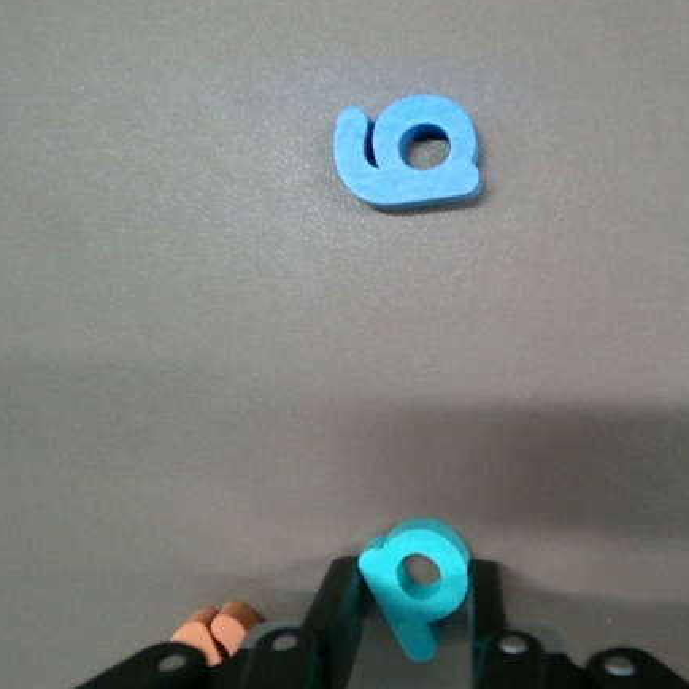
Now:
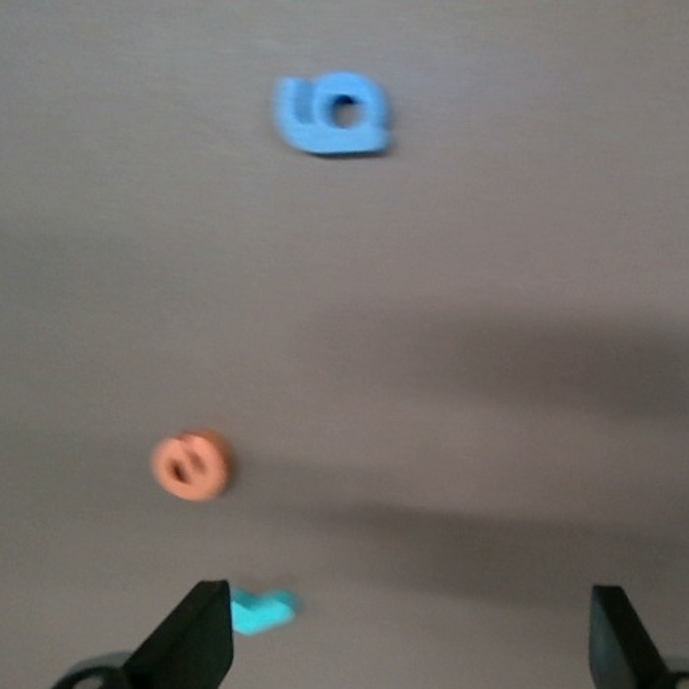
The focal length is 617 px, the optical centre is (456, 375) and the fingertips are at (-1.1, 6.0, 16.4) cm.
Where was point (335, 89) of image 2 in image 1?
[411, 118]
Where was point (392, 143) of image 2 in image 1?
[481, 185]
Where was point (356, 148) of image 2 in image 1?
[440, 192]
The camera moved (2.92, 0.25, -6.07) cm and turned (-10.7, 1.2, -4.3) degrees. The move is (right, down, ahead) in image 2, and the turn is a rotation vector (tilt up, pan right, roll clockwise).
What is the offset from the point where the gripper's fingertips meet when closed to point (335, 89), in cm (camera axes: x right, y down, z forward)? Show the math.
Match in image 1: (411, 118)
Lens distortion: small
With the camera's turn undone = (411, 118) rotated by (10.7, -1.2, 4.3) degrees = (419, -35)
Parallax in y = -35 - 89 = -124 px
Pixels from centre = -35 - 375 = -410 px
Depth = (focal length * move down - pixels from centre * move ahead) / parallax = (617 * 0.25 - (-410) * (-6.07)) / (-124) = (154.25 - 2488.7) / (-124) = -2334.45 / (-124) = 18.8 cm
Right of the camera = (x - centre x) * depth / focal length = (335 - 456) * 18.8 / 617 = -3.7 cm
Down from the camera = (y - centre y) * depth / focal length = (89 - 375) * 18.8 / 617 = -8.7 cm
From the fingertips = (right, down, depth) - fingertips = (-3.7, -8.7, 18.8) - (-1.1, 6.0, 16.4) = (-2.6, -14.7, 2.4) cm
Between the fingers? no
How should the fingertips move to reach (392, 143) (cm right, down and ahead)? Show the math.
Match in image 1: (481, 185)
Lens distortion: small
With the camera's turn undone = (481, 185) rotated by (10.7, -1.2, 4.3) degrees = (489, 52)
Parallax in x = 489 - 392 = 97 px
Pixels from centre = 489 - 456 = 33 px
Depth = (focal length * move right - pixels from centre * move ahead) / parallax = (617 * 2.92 - 33 * (-6.07)) / 97 = (1801.64 - (-200.31)) / 97 = 2001.95 / 97 = 20.6 cm
Right of the camera = (x - centre x) * depth / focal length = (392 - 456) * 20.6 / 617 = -2.1 cm
Down from the camera = (y - centre y) * depth / focal length = (143 - 375) * 20.6 / 617 = -7.7 cm
From the fingertips = (right, down, depth) - fingertips = (-2.1, -7.7, 20.6) - (-1.1, 6.0, 16.4) = (-1.0, -13.7, 4.2) cm
Between the fingers? no
